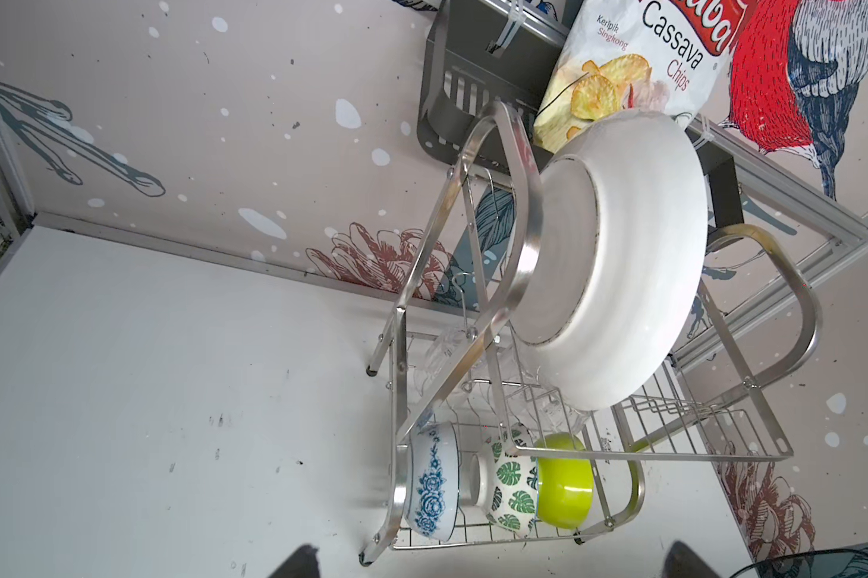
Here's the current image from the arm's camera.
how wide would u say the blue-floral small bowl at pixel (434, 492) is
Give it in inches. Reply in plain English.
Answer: 1.8 inches, roughly.
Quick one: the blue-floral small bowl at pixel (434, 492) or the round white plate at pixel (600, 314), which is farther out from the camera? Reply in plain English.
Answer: The blue-floral small bowl is the farther one.
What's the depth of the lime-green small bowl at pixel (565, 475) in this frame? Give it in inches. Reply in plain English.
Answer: It's roughly 18.6 inches from the lens.
